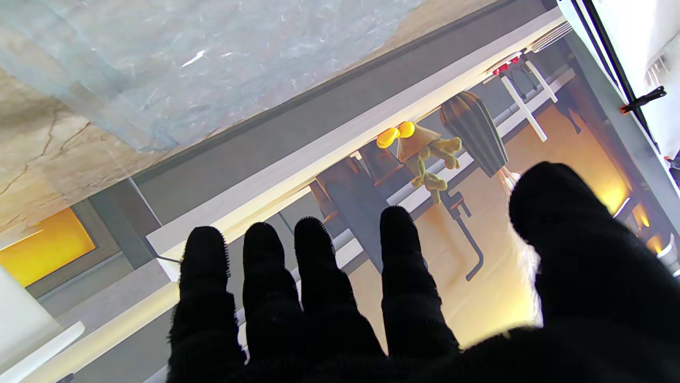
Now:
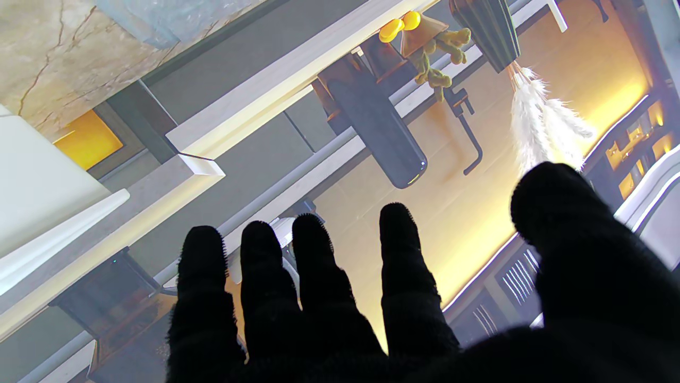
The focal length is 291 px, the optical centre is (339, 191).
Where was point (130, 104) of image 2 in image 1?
[114, 203]
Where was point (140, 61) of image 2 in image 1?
[133, 162]
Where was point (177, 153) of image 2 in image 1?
[156, 257]
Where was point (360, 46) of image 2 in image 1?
[358, 150]
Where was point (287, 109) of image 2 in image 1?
[283, 210]
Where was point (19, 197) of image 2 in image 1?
out of view
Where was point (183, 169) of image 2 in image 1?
[158, 276]
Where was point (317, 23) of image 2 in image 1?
[318, 129]
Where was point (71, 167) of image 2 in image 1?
[17, 297]
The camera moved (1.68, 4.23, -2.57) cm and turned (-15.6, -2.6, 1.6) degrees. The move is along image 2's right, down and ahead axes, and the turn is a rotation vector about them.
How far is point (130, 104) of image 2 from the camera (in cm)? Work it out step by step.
Match in image 1: (114, 203)
Lens distortion: small
Without the rotation = (114, 203) rotated by (15.6, 2.6, -1.6) degrees = (129, 130)
Disparity in y = 130 - 104 = 26 px
Pixels from centre = 130 - 191 = -61 px
Depth = (focal length * move down - pixels from centre * move ahead) / disparity = (291 * 4.23 - (-61) * (-2.57)) / 26 = (1230.93 - 156.77) / 26 = 1074.16 / 26 = 41.3 cm
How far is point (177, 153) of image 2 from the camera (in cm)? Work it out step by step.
Match in image 1: (156, 257)
Lens distortion: small
Without the rotation = (156, 257) rotated by (15.6, 2.6, -1.6) degrees = (179, 181)
Disparity in y = 181 - 153 = 28 px
Pixels from centre = 181 - 191 = -10 px
Depth = (focal length * move down - pixels from centre * move ahead) / disparity = (291 * 4.23 - (-10) * (-2.57)) / 28 = (1230.93 - 25.7) / 28 = 1205.23 / 28 = 43.0 cm
